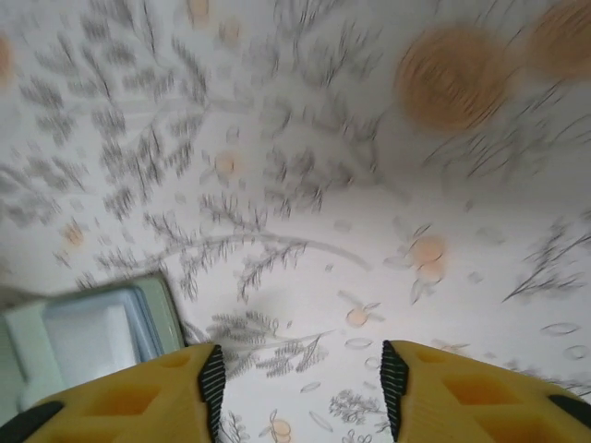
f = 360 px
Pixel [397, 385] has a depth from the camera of 82 millimeters.
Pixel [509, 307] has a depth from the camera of 143 millimeters.
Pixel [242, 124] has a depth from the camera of 155 millimeters.
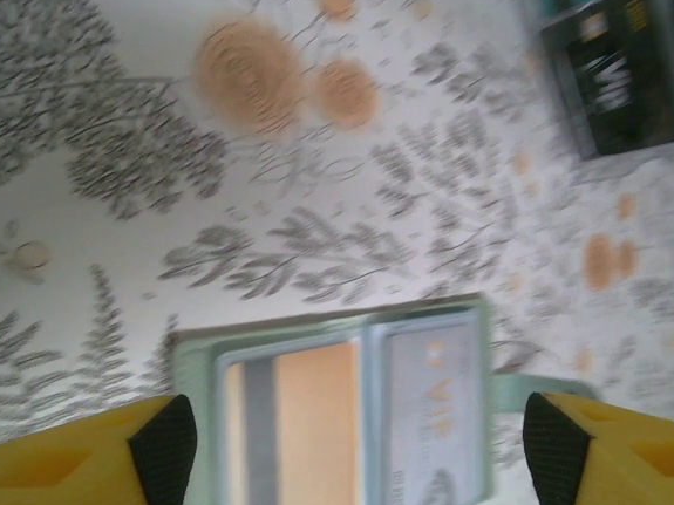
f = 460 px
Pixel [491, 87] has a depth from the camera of 240 millimeters.
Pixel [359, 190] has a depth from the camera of 192 millimeters.
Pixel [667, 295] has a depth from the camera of 367 millimeters.
